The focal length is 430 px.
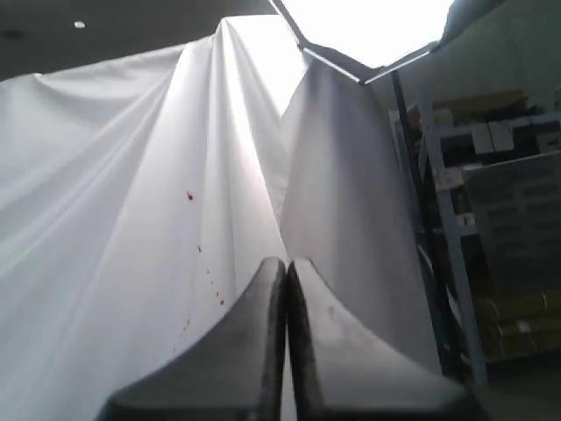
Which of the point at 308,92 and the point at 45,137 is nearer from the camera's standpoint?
the point at 45,137

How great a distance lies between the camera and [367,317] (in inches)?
30.77

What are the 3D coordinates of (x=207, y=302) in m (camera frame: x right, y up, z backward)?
(-0.107, -0.162, -0.644)

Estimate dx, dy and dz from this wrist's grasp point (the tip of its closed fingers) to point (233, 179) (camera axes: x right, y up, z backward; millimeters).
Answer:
(-68, 53, -507)

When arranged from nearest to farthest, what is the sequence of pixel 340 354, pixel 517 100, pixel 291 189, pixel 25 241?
pixel 340 354, pixel 25 241, pixel 291 189, pixel 517 100

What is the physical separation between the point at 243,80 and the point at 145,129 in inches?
6.47

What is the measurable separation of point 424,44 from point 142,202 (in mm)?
442

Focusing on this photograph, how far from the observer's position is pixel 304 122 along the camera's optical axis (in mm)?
744

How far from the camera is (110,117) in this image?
0.64 m

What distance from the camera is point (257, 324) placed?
3.17 inches

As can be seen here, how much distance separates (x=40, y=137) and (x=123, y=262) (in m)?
0.22

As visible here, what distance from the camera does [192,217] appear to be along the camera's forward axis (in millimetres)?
652

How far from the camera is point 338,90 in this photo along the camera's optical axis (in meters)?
0.77

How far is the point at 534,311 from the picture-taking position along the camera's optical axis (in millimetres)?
2113

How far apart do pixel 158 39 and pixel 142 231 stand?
1040mm

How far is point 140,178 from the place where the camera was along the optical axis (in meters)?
0.64

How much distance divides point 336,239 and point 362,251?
0.06 m

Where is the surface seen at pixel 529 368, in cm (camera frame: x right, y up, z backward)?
(127.8, -89.7, -222.4)

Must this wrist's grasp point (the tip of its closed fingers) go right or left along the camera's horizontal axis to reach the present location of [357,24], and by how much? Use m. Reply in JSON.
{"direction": "right", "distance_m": 0.099}

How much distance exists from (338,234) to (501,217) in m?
0.69

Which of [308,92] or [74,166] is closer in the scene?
[74,166]

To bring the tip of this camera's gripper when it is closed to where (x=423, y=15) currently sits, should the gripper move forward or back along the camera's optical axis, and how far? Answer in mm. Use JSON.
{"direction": "forward", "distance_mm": 387}

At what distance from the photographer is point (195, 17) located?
4.869 feet

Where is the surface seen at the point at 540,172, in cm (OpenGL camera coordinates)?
(65.4, 5.2, -109.3)

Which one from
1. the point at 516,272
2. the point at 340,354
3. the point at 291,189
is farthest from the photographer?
the point at 516,272

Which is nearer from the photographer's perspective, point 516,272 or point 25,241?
point 25,241

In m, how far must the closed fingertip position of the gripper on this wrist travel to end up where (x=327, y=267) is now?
0.65
